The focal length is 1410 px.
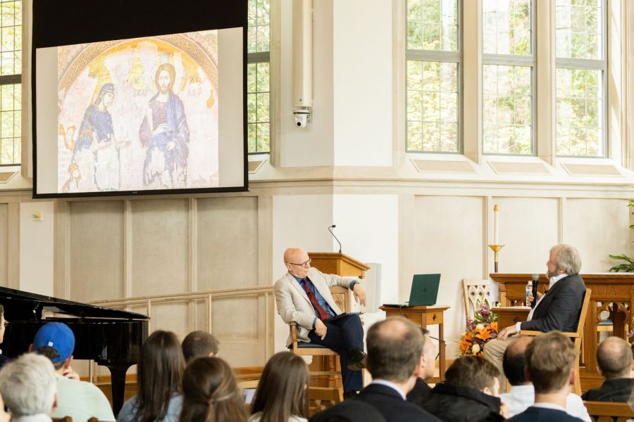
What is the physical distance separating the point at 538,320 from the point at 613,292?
1604 mm

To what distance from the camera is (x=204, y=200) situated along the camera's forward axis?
1568cm

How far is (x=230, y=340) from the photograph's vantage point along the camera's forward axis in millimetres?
15365

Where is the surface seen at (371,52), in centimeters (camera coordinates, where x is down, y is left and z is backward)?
(-167, -58, -1483)

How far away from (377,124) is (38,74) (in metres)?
4.32

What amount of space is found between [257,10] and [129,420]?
11.0 metres

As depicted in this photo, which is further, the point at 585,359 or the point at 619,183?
the point at 619,183

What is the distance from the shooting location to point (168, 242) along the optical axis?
15.8 metres

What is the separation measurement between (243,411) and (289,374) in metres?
0.53

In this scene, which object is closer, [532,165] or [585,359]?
[585,359]

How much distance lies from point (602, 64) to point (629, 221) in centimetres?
198

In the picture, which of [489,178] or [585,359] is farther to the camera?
[489,178]

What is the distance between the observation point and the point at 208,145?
49.4ft

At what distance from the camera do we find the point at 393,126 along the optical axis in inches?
588

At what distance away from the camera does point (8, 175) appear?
17.4 metres

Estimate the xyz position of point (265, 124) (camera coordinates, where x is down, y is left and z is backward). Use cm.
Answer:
(-97, 57, -1582)

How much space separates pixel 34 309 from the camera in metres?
10.3

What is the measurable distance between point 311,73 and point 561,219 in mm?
3263

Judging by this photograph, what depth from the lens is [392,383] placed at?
415 centimetres

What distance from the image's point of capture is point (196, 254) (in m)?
15.7

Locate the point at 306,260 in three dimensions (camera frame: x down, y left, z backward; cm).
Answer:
(38, 8, -1077)
